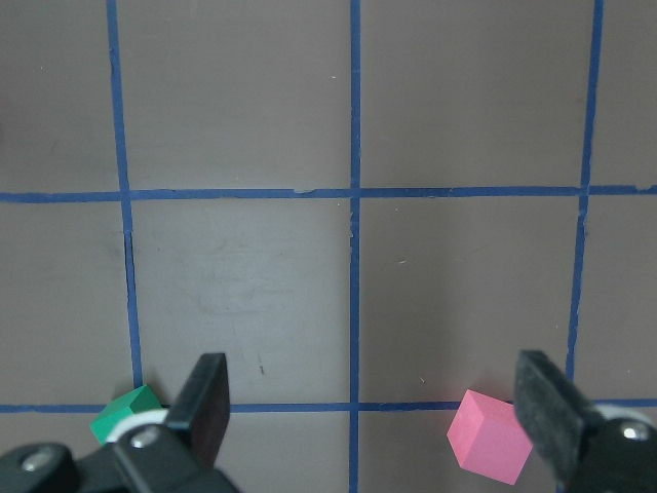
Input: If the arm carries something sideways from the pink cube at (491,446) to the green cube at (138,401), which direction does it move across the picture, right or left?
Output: left
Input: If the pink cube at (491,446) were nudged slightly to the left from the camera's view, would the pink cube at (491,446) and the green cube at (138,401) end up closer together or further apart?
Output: closer together
